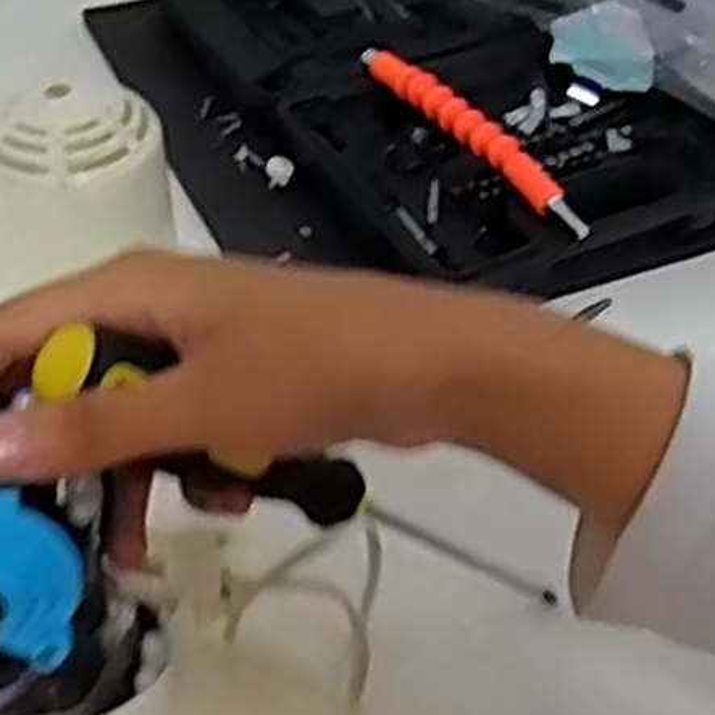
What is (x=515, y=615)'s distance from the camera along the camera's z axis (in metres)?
0.407

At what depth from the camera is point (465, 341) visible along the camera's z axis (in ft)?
0.862

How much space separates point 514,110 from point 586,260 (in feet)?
0.446

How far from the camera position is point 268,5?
2.281 feet

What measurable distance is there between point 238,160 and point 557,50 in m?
0.188

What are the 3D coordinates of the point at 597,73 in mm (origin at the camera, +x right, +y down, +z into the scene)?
(130, -151, 626)

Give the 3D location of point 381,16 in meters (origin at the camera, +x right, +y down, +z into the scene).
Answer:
(0.015, -0.199, 0.698)

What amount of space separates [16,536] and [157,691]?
0.058 metres

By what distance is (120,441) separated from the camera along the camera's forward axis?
10.19 inches

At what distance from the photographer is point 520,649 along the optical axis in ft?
1.338

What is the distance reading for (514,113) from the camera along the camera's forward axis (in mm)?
621

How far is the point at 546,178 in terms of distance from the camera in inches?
21.03

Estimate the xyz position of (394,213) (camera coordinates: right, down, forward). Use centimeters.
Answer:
(1.8, -6.6, 53.7)

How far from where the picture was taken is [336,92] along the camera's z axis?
59.7cm

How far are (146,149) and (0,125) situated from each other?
0.063 m

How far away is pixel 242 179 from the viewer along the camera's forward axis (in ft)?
1.949

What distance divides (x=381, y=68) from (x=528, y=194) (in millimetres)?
116

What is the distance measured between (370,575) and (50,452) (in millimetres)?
175
